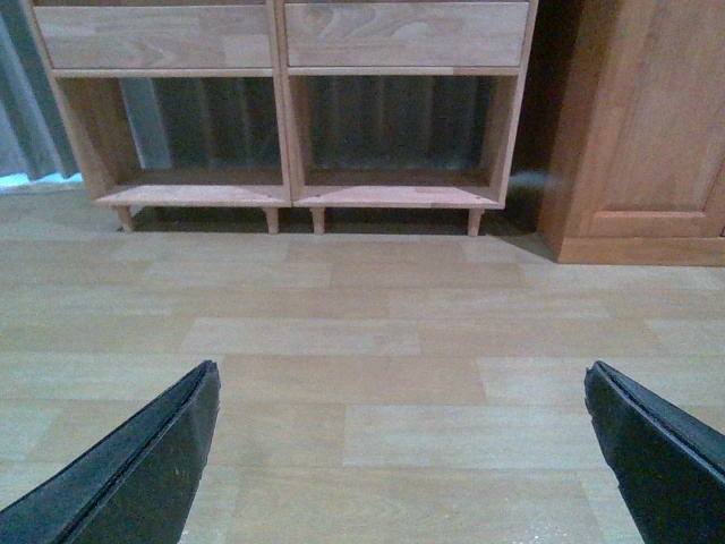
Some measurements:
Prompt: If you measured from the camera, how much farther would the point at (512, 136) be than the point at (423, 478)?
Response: 497 mm

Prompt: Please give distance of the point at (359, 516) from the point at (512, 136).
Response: 966 mm

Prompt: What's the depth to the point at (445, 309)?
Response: 1031 mm

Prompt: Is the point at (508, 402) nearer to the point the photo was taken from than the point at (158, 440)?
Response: Nope

